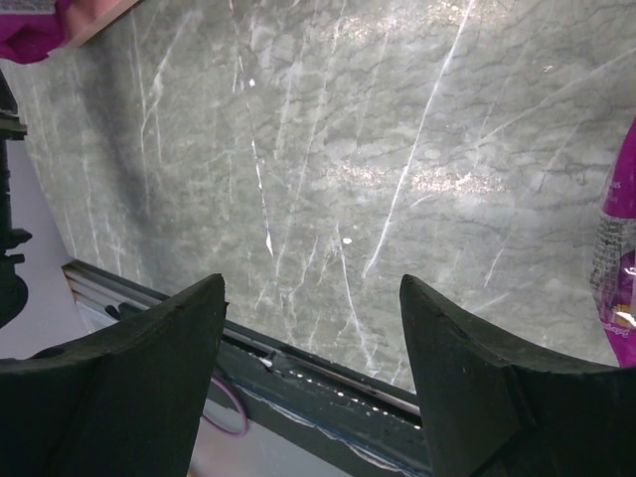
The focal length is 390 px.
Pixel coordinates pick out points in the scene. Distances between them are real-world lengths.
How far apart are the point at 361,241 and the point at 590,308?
15.2 centimetres

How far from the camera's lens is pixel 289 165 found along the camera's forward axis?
31.1 centimetres

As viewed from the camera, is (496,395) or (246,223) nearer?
(496,395)

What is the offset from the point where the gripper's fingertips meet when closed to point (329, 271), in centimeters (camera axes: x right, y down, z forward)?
(0.9, 1.2, 18.3)

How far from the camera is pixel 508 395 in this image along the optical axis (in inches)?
2.37

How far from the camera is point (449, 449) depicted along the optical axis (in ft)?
0.292

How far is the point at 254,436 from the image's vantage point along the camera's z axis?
52.7 cm

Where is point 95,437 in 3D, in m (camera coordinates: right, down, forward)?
(-0.040, 0.035, 0.067)

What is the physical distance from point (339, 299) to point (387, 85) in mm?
179

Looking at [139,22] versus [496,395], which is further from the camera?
[139,22]

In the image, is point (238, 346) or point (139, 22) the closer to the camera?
point (139, 22)

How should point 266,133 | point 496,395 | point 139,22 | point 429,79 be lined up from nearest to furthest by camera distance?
point 496,395, point 429,79, point 266,133, point 139,22

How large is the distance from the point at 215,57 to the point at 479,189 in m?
0.229

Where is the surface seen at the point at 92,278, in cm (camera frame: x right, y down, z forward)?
(-39.2, 7.1, 65.2)

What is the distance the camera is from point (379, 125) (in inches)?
10.03

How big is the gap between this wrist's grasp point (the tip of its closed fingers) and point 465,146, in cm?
13.8

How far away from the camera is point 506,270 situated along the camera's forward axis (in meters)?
0.244

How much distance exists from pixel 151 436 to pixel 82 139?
1.679ft

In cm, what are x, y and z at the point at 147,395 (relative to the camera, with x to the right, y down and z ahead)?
(-3.9, 3.5, 8.5)

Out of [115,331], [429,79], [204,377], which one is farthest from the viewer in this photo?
[429,79]

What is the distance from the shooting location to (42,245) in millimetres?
674

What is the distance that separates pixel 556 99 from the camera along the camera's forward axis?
0.639 feet

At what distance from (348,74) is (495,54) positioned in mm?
90

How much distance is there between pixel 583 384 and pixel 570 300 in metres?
0.220

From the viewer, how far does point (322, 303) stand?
353mm

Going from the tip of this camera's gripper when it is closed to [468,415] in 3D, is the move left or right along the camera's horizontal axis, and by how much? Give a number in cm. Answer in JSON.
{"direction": "right", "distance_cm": 3.4}

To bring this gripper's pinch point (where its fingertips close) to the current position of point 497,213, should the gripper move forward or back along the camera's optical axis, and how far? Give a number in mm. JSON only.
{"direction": "forward", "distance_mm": 84}
